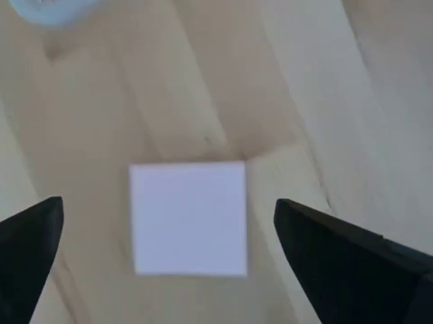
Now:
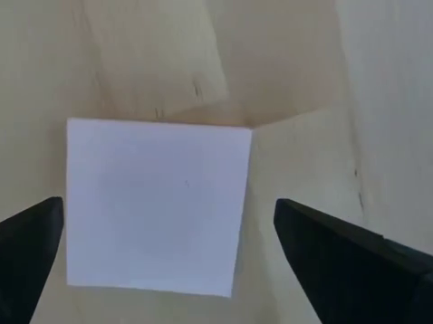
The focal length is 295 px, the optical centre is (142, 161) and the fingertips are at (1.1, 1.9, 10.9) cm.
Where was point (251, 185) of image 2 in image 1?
[250, 198]
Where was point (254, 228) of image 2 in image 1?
[256, 228]
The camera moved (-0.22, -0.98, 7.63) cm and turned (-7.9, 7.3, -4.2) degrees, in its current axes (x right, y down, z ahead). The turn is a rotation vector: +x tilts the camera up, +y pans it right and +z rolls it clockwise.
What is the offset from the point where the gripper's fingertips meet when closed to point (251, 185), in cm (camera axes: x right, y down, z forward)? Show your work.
Match in image 1: (250, 198)
Lens distortion: small
Corrected for the turn = (250, 198) rotated by (7.9, -7.3, 4.2) degrees = (207, 163)
Disparity in x = 207 − 251 = -44 px
Pixels from centre = 207 − 142 = 65 px
Depth = (focal length × move right − pixels from centre × move ahead) ÷ disparity = (295 × (-0.22) − 65 × 7.63) ÷ (-44) = (-64.9 − 495.95) ÷ (-44) = -560.85 ÷ (-44) = 12.7 cm
Right of the camera = (x − centre x) × depth ÷ focal length = (251 − 142) × 12.7 ÷ 295 = 4.7 cm
Down from the camera = (y − centre y) × depth ÷ focal length = (185 − 161) × 12.7 ÷ 295 = 1.0 cm
Offset = (right, down, depth) − fingertips = (4.7, 1.0, 12.7) − (1.1, 1.9, 10.9) = (3.6, -0.9, 1.8) cm
Between the fingers? no
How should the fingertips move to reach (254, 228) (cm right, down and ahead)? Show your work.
Match in image 1: (256, 228)
Lens distortion: small
Corrected for the turn = (256, 228) rotated by (7.9, -7.3, 4.2) degrees = (209, 191)
Disparity in x = 209 − 254 = -45 px
Pixels from centre = 209 − 142 = 67 px
Depth = (focal length × move right − pixels from centre × move ahead) ÷ disparity = (295 × (-0.22) − 67 × 7.63) ÷ (-45) = (-64.9 − 511.21) ÷ (-45) = -576.11 ÷ (-45) = 12.8 cm
Right of the camera = (x − centre x) × depth ÷ focal length = (254 − 142) × 12.8 ÷ 295 = 4.9 cm
Down from the camera = (y − centre y) × depth ÷ focal length = (228 − 161) × 12.8 ÷ 295 = 2.9 cm
Offset = (right, down, depth) − fingertips = (4.9, 2.9, 12.8) − (1.1, 1.9, 10.9) = (3.8, 1.0, 1.9) cm
Between the fingers? maybe
